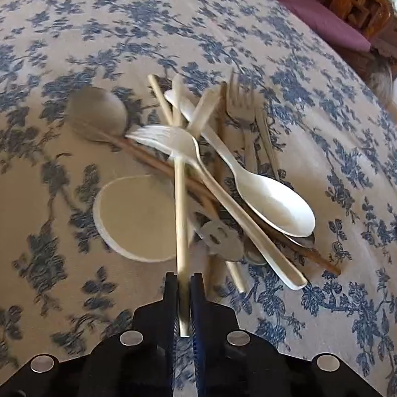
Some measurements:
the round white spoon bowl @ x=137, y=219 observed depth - 14.8 cm
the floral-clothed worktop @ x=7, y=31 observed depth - 24.0 cm
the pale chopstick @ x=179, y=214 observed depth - 15.0 cm
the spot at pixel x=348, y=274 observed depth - 18.9 cm
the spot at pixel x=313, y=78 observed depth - 33.0 cm
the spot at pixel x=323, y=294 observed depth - 17.6 cm
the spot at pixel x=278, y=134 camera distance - 24.5 cm
